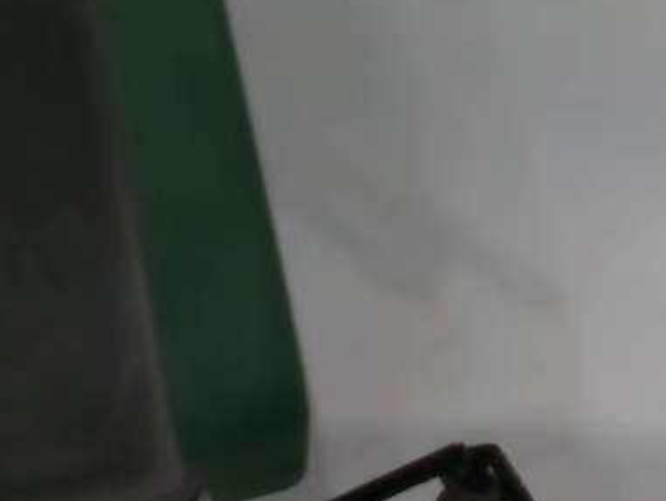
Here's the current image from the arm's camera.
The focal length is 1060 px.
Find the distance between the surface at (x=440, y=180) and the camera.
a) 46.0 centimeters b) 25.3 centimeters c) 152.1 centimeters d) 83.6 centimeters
b
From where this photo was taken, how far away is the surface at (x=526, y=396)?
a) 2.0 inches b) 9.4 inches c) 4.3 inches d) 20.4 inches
b
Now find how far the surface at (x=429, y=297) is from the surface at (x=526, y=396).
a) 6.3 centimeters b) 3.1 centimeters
b
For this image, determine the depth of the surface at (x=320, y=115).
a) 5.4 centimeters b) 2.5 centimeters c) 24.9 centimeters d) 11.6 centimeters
c
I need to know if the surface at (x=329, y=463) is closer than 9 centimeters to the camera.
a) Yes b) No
b
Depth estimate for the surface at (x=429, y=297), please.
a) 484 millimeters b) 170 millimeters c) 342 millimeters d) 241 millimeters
d
